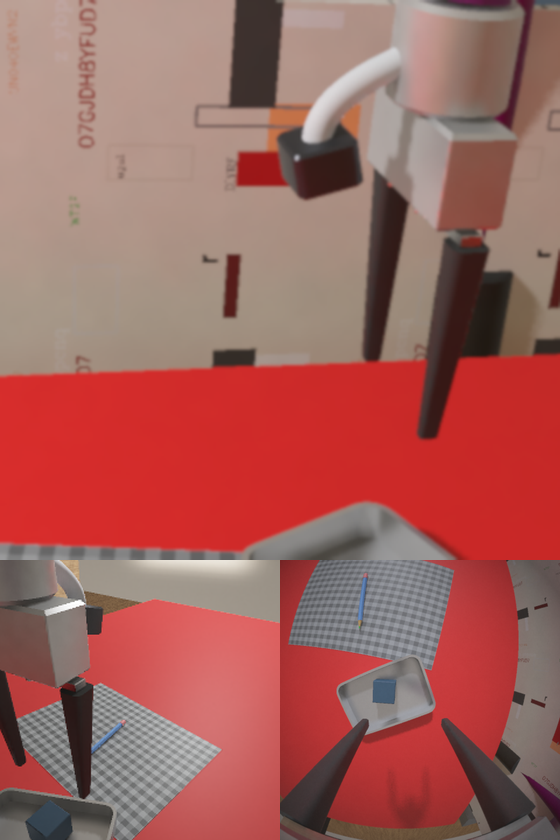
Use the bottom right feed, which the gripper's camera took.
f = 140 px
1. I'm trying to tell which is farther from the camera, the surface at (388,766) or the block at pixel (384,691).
Looks like the surface at (388,766).
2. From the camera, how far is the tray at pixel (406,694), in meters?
Around 0.265 meters.
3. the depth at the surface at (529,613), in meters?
Estimated at 0.305 meters.
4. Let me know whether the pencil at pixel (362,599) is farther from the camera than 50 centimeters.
No.
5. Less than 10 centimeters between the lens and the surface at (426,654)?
No.
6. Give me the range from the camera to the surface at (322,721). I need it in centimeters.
25.6 centimeters or so.
